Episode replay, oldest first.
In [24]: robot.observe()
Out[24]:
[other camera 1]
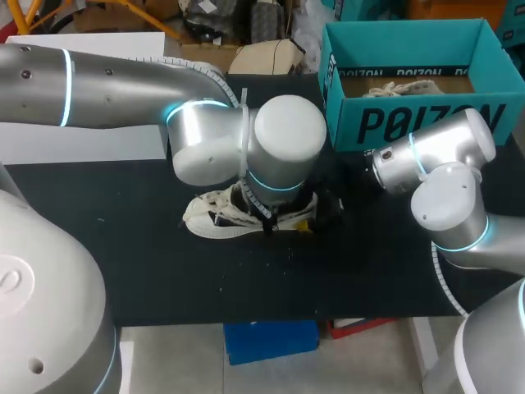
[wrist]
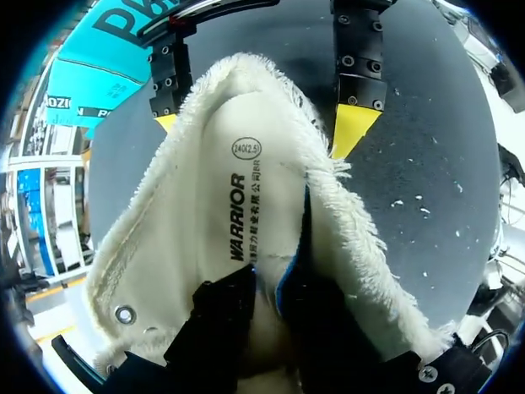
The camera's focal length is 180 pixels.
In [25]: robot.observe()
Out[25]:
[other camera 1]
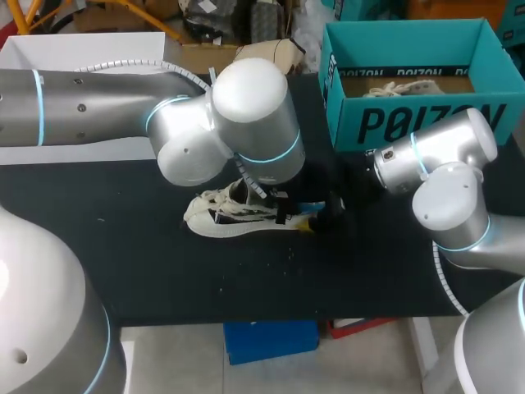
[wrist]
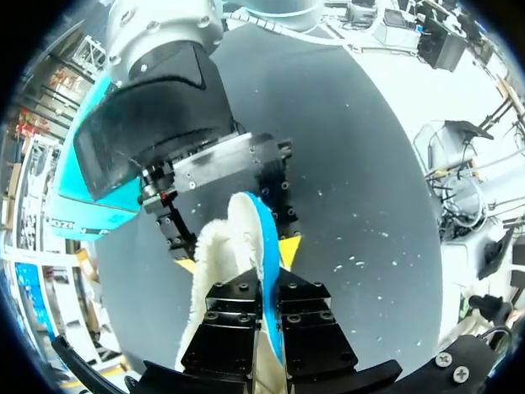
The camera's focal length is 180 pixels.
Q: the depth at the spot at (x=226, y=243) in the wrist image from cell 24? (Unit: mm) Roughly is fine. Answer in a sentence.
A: The depth of the spot at (x=226, y=243) in the wrist image from cell 24 is 100 mm.
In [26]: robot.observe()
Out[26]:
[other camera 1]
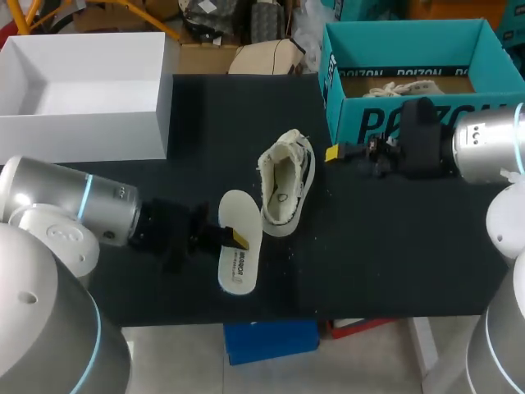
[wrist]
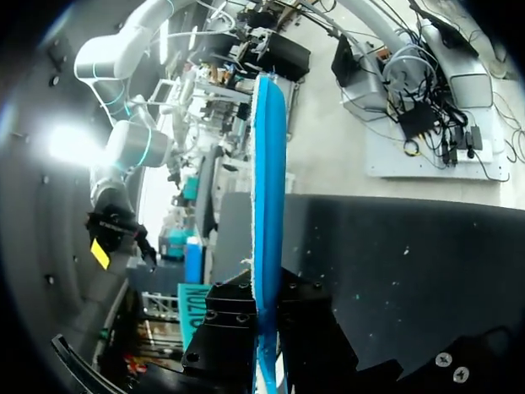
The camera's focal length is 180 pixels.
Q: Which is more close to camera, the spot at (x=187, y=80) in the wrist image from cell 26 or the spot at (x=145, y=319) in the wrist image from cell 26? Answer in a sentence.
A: Weighing the spot at (x=187, y=80) in the wrist image from cell 26 against the spot at (x=145, y=319) in the wrist image from cell 26 for camera distance, the nearer is the spot at (x=187, y=80) in the wrist image from cell 26.
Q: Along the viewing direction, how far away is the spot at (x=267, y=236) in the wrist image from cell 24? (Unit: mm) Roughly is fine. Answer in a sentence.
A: The estimated depth of the spot at (x=267, y=236) in the wrist image from cell 24 from the camera is 94 mm.
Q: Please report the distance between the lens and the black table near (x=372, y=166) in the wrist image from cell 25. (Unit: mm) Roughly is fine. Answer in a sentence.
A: The z-distance from the camera to the black table near (x=372, y=166) in the wrist image from cell 25 is 156 mm.
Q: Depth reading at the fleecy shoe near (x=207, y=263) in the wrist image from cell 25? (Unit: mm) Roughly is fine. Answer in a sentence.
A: In camera coordinates, the fleecy shoe near (x=207, y=263) in the wrist image from cell 25 has a depth of 138 mm.
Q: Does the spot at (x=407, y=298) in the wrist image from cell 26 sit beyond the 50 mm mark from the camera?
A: Yes
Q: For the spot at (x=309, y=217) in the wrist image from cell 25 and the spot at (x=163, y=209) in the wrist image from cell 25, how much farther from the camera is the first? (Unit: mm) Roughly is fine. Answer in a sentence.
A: The front-to-back separation from the spot at (x=163, y=209) in the wrist image from cell 25 back to the spot at (x=309, y=217) in the wrist image from cell 25 is 26 mm.
